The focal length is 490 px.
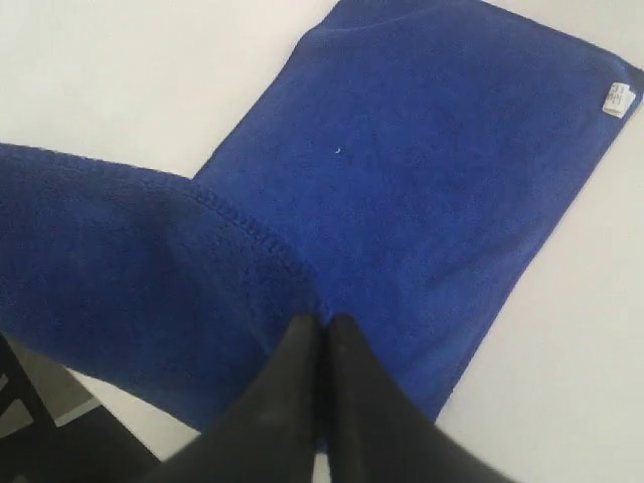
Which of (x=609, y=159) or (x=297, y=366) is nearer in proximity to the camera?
(x=297, y=366)

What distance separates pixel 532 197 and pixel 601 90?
118 millimetres

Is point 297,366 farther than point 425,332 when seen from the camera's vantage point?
No

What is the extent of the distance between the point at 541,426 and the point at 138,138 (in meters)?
0.436

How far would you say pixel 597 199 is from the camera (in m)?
0.402

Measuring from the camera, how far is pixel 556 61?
17.20 inches

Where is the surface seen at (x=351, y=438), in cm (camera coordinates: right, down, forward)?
(0.4, 3.1, 7.1)

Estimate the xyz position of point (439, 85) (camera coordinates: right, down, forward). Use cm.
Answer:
(10.7, -12.1, 45.2)

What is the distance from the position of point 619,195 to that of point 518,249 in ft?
0.299

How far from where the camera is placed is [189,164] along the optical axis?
0.482 meters

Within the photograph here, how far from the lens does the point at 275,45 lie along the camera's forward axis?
511 mm

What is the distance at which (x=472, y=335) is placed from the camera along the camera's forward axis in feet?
1.259

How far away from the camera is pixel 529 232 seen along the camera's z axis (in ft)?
1.312

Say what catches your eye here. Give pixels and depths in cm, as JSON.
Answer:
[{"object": "towel", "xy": [444, 161], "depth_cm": 42.8}]

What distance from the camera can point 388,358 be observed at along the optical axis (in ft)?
1.275

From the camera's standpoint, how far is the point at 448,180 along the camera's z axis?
42.2 cm

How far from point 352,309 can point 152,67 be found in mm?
336

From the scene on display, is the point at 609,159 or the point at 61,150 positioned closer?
the point at 609,159
